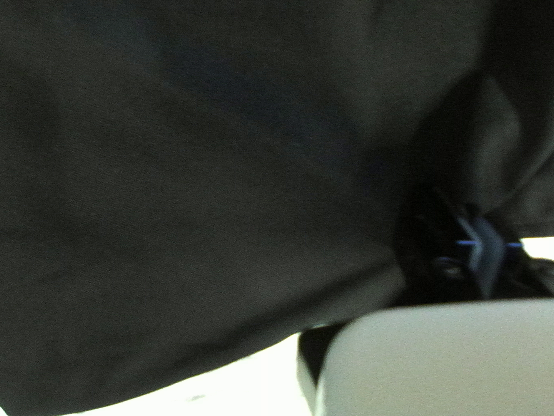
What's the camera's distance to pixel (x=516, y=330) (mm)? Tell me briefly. From the lens, pixel (x=516, y=330) is about 73 mm away.
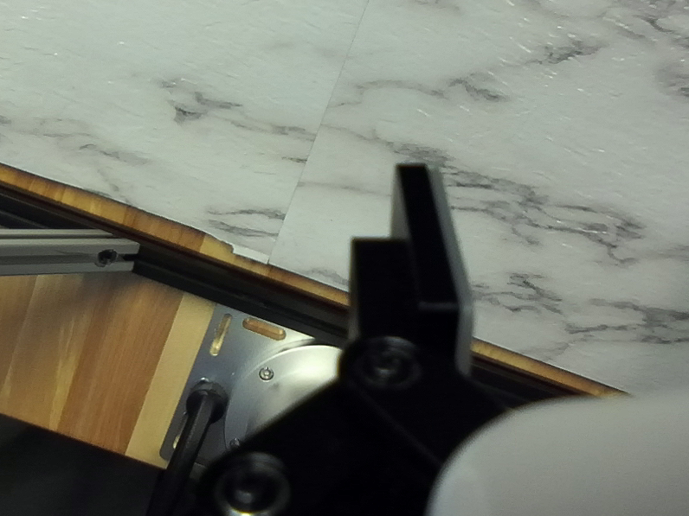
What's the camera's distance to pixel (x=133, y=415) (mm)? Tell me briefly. From the lens, pixel (x=133, y=415) is about 617 mm away.
